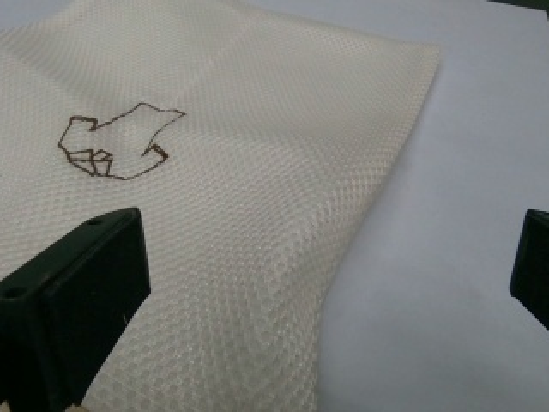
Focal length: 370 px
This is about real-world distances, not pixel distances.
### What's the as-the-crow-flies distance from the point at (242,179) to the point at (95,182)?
90 mm.

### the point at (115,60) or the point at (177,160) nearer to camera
The point at (177,160).

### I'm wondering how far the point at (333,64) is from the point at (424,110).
87 mm.

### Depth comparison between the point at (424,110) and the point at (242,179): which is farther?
The point at (424,110).

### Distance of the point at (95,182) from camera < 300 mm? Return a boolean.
True

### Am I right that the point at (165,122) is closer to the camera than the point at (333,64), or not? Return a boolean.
True

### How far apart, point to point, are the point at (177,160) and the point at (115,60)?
126 mm.

